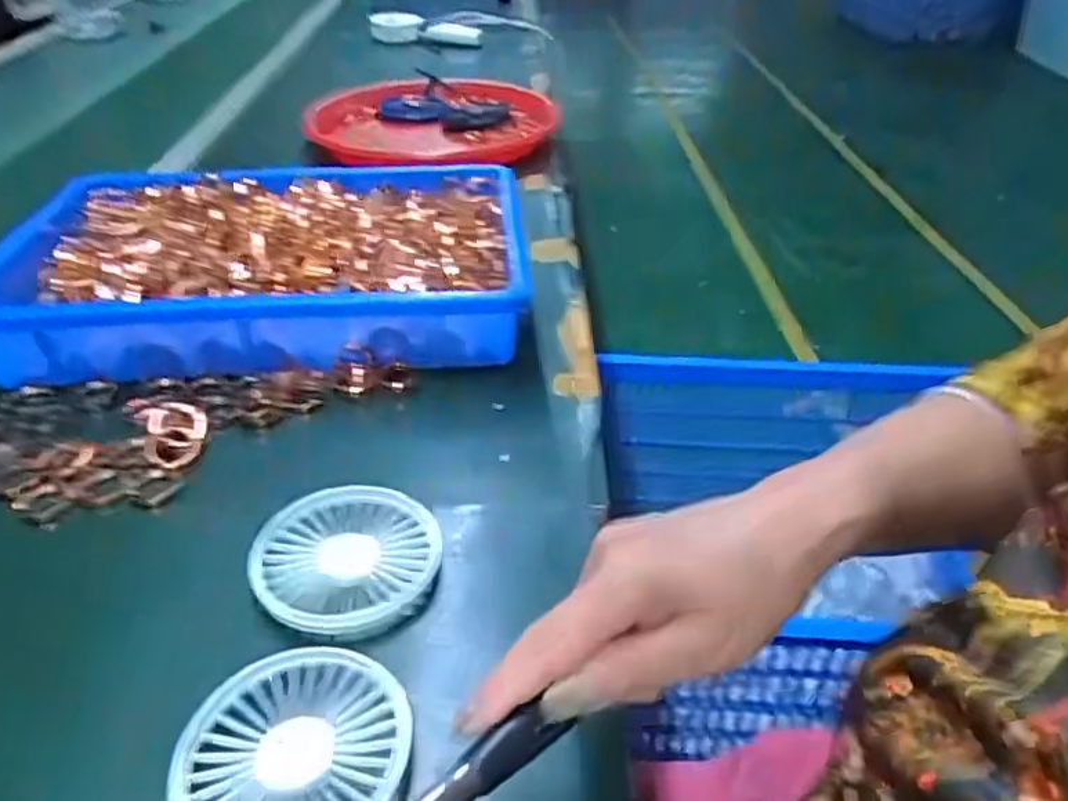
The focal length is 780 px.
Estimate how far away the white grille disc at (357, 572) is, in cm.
39.1
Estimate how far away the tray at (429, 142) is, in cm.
88.7
